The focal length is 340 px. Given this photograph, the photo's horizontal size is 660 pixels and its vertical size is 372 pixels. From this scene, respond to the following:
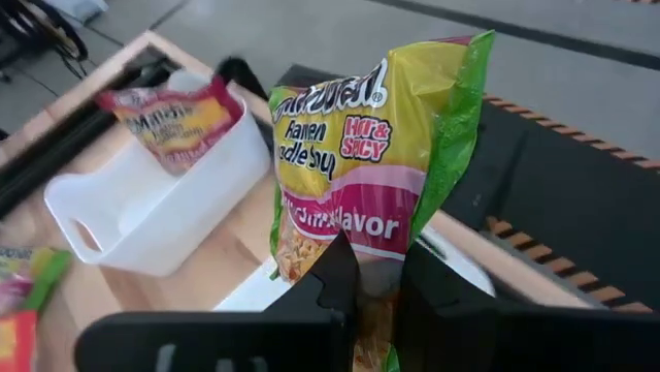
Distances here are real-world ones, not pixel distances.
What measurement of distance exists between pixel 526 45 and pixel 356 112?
1706 mm

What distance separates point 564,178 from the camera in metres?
1.086

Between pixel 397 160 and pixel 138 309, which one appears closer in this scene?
pixel 397 160

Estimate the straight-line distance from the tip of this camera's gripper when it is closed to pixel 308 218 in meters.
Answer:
0.020

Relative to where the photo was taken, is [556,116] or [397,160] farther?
[556,116]

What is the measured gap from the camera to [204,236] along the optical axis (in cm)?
34.3

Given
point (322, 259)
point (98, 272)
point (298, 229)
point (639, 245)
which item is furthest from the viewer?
point (639, 245)

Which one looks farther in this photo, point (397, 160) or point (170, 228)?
point (170, 228)

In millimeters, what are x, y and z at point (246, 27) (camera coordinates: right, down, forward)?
(-557, -1040, 2141)

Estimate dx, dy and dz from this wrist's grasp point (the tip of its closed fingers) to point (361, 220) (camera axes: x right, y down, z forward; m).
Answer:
(-0.003, -0.010, -0.023)

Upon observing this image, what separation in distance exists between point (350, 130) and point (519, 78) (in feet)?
5.105

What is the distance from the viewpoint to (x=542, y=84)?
52.27 inches

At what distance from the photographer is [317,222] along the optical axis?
108 millimetres

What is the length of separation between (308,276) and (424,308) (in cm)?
2.5

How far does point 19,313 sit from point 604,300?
123.0cm

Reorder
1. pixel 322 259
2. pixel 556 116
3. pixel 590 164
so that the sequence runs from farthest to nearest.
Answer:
pixel 556 116, pixel 590 164, pixel 322 259

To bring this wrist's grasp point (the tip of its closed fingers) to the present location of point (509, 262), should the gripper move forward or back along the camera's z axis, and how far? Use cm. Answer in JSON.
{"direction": "forward", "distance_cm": 14.5}

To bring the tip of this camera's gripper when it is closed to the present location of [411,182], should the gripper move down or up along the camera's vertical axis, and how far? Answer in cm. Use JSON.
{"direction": "up", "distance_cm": 2.0}

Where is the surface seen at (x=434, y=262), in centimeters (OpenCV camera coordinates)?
(2.4, 1.8, 7.9)

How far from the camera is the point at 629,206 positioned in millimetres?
991

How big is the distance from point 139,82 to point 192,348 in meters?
0.591

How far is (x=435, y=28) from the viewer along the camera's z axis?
66.62 inches

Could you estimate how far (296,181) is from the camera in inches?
4.52

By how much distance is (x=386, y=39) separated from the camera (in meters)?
1.742

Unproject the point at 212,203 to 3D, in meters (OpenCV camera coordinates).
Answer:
(-0.118, 0.015, 0.325)

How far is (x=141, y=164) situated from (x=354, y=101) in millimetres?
369

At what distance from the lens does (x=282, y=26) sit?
80.54 inches
